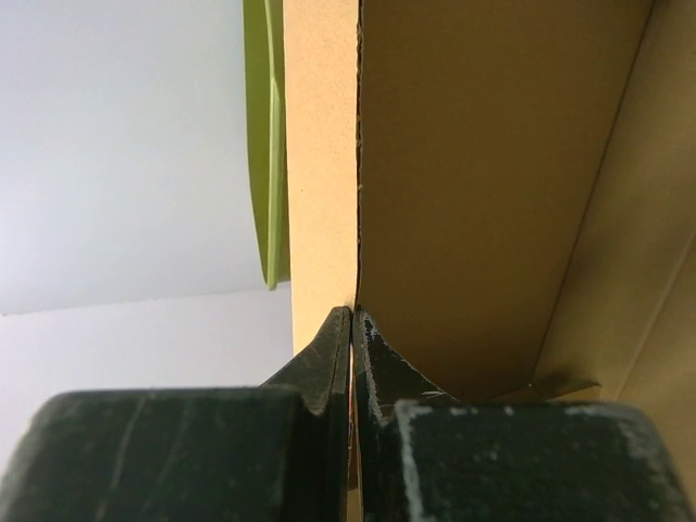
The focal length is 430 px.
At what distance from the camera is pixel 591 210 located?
243 millimetres

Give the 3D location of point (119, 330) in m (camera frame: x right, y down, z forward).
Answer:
(-0.520, 0.136, 0.929)

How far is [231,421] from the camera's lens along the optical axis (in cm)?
3.3

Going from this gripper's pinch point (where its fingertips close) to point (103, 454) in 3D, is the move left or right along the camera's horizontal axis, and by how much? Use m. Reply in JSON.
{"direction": "left", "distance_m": 0.017}

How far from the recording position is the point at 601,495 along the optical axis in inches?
1.15

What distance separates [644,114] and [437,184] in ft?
0.38

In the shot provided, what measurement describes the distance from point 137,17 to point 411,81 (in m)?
0.52

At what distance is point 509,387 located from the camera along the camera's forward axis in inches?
11.71

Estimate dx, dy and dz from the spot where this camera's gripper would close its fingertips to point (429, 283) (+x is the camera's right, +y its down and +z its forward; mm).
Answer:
(37, -10, 61)

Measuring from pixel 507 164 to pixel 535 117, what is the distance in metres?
0.02

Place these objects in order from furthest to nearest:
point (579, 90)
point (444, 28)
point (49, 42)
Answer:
1. point (49, 42)
2. point (579, 90)
3. point (444, 28)

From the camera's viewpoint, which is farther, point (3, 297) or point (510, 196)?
point (3, 297)

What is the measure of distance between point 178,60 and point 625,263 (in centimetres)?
58.5

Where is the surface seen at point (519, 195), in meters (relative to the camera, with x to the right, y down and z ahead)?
(0.081, -0.036, 0.212)

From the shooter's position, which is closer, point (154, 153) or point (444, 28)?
point (444, 28)

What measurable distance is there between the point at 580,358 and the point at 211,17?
0.57 meters

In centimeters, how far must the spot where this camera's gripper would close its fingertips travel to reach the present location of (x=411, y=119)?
8.0

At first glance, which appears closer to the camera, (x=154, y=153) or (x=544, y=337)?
(x=544, y=337)

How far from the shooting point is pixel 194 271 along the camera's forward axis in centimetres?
93.4

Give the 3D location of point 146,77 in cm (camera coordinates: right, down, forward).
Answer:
(-28.7, -26.0, 57.8)

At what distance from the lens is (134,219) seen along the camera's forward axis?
30.56 inches

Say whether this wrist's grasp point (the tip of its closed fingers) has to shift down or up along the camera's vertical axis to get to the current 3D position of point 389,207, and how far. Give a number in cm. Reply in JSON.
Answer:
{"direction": "up", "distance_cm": 4.3}

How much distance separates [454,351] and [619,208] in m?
0.12

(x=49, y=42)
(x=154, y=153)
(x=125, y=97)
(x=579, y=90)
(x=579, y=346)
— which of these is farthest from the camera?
(x=154, y=153)

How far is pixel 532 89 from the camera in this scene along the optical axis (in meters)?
0.19

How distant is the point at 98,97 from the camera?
58.5 cm

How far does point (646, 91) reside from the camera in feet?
0.68
